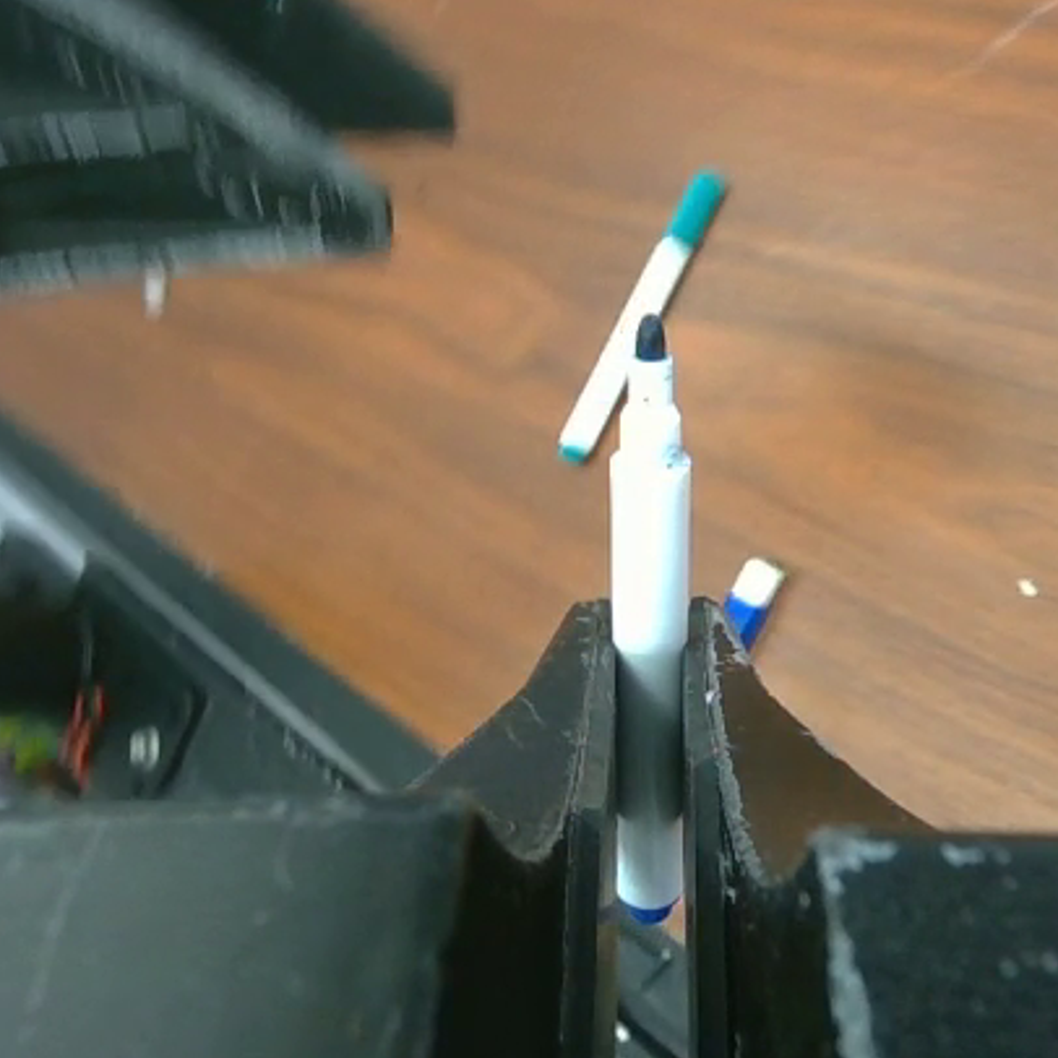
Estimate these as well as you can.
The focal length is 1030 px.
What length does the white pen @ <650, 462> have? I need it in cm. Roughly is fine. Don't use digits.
Seven centimetres
